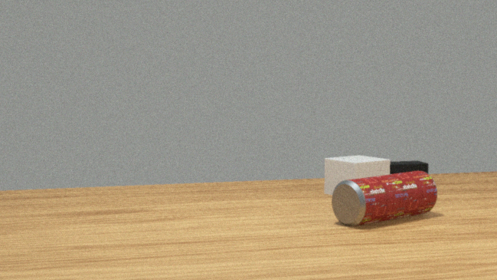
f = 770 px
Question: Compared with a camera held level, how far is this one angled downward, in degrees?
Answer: 5 degrees.

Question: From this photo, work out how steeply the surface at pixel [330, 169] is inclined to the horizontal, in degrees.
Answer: 90 degrees.

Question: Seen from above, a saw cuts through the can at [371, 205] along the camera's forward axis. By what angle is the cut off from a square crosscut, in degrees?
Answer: 38 degrees.

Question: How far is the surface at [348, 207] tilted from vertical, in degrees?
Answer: 0 degrees.

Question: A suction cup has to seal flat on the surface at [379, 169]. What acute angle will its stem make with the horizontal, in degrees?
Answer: 0 degrees.

